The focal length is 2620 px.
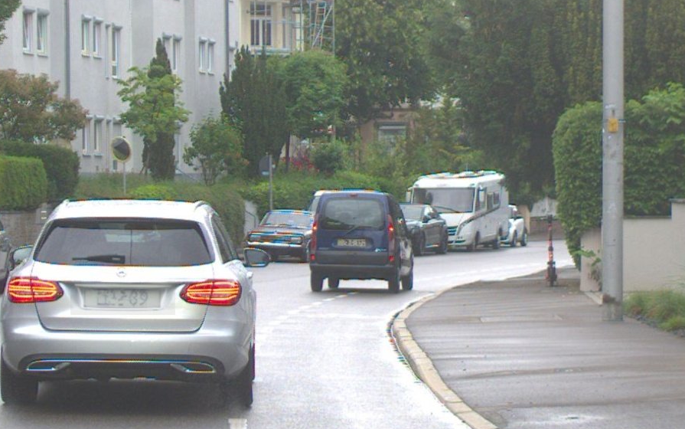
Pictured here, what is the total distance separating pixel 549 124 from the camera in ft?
175

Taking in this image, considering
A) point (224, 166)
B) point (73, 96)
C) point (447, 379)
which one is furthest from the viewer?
point (224, 166)

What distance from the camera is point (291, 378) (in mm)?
21077

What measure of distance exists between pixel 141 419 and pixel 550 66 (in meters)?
36.1

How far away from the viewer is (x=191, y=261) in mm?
17223

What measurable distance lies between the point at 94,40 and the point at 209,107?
375 cm

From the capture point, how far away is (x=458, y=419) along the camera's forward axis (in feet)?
56.8

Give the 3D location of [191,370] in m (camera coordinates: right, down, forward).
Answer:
(-0.98, 1.01, 17.12)

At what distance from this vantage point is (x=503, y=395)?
1888 cm

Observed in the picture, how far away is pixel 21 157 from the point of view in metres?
57.6

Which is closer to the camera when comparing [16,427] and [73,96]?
[16,427]

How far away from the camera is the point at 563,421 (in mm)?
16811

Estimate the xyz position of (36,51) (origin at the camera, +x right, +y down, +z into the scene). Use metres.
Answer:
(-8.18, -4.32, 69.88)

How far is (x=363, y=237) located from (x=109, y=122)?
29.3 m

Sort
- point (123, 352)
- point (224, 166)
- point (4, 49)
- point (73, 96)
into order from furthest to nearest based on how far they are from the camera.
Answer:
point (224, 166) > point (73, 96) > point (4, 49) > point (123, 352)

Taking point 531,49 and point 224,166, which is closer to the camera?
point 531,49

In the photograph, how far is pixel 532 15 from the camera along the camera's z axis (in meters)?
52.0

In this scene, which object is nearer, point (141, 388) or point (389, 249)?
point (141, 388)

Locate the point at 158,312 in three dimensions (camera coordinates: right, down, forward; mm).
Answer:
(-1200, 637, 17057)

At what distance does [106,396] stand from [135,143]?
53104 mm

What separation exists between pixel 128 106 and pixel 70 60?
4529 millimetres

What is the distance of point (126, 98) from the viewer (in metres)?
76.4

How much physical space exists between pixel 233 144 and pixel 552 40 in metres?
27.6
